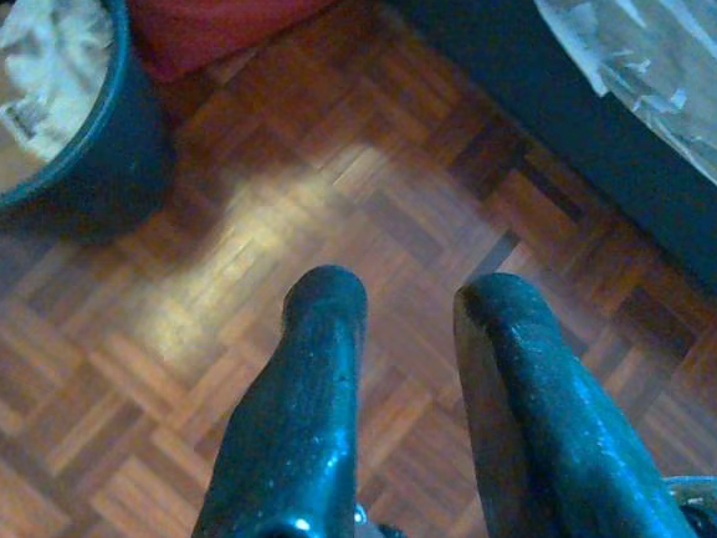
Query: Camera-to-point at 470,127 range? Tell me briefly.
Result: The depth is 65.6 centimetres.
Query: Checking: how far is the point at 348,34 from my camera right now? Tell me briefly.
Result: Somewhere near 64.8 centimetres.
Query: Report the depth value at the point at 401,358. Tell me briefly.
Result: I'd say 62.7 centimetres.
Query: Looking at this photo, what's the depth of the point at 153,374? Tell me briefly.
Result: Approximately 59.9 centimetres.
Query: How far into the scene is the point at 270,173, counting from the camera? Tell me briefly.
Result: 63.2 centimetres from the camera.
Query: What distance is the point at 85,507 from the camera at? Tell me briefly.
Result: Maybe 57.5 centimetres.
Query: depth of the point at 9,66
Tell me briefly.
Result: Looks like 44.3 centimetres.
